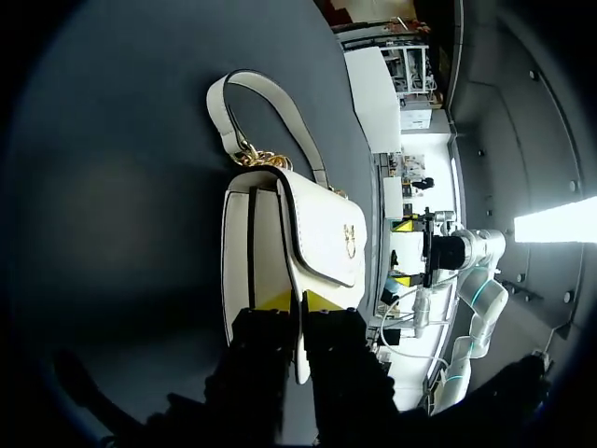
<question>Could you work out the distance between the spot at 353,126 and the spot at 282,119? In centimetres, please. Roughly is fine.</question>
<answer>Approx. 42 cm.</answer>
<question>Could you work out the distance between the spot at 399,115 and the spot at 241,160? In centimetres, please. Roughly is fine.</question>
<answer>Approx. 60 cm.</answer>
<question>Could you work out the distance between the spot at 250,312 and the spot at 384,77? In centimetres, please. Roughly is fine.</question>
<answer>Approx. 75 cm.</answer>
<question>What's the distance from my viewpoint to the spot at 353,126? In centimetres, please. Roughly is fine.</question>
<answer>Approx. 53 cm.</answer>
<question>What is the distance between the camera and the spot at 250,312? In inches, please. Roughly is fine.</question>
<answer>Approx. 3 in.</answer>
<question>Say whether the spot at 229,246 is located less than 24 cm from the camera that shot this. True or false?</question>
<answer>True.</answer>
